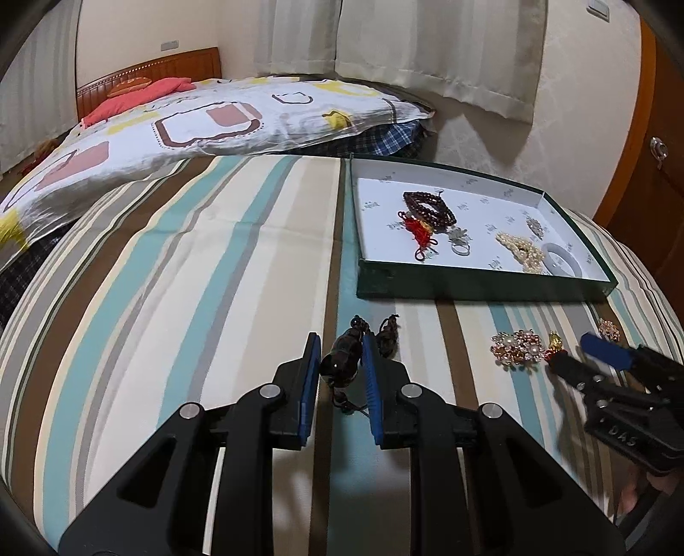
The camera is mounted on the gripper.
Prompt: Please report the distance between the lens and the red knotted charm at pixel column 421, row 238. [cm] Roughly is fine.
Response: 24

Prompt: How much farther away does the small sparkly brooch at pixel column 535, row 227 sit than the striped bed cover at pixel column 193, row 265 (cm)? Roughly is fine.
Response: 9

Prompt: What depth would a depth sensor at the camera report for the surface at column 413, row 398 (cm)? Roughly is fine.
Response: 7

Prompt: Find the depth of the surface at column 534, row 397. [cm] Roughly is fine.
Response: 13

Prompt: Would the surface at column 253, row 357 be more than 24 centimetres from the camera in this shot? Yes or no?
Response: no

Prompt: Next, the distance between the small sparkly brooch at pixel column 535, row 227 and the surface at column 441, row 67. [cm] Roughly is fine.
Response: 76

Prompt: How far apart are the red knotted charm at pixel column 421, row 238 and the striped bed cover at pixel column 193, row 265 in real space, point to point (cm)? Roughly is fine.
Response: 20

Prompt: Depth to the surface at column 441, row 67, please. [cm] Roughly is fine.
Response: 65

